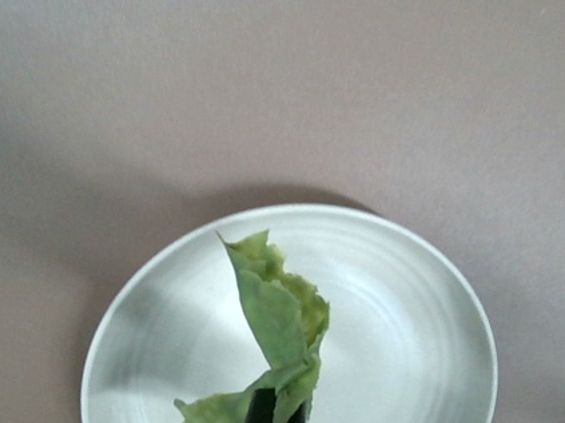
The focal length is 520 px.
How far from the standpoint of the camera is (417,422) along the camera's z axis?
26.1 cm

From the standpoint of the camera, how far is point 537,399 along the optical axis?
281mm

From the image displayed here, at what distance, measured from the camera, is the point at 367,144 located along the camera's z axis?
24.4 centimetres

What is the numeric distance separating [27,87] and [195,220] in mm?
90

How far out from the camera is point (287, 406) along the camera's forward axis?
0.149 metres

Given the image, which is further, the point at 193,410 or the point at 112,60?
the point at 112,60

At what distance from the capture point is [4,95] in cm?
22.6

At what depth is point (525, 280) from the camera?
26.5cm

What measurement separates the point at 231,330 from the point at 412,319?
0.291 ft

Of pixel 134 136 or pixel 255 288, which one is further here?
pixel 134 136

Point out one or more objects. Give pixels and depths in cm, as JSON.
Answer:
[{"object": "beige plate", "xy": [414, 330], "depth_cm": 25.3}, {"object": "lettuce", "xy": [274, 322], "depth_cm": 17.2}]

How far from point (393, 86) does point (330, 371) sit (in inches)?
5.59

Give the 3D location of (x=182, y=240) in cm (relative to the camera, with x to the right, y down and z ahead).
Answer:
(-4.1, 1.2, 21.7)

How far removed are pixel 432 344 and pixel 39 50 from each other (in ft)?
0.734

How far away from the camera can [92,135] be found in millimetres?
233

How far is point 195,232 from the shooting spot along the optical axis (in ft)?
0.711

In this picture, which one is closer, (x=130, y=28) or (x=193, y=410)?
(x=193, y=410)

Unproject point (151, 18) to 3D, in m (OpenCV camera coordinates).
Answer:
(-0.055, -0.081, 0.226)
